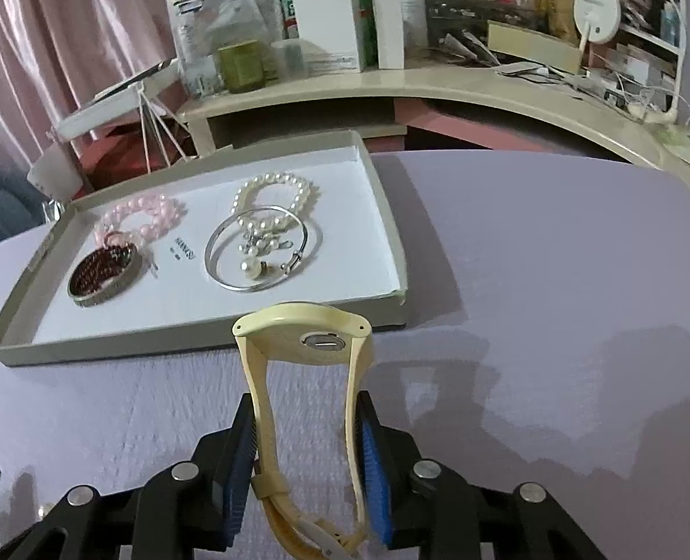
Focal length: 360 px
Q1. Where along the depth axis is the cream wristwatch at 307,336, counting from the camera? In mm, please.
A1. ~115 mm

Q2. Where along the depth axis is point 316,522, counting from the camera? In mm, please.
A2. ~87 mm

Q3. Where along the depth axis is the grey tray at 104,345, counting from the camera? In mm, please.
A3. ~163 mm

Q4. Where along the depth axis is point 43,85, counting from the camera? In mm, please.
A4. ~604 mm

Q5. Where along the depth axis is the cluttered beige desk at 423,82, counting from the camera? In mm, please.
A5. ~532 mm

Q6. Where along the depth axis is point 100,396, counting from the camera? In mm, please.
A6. ~159 mm

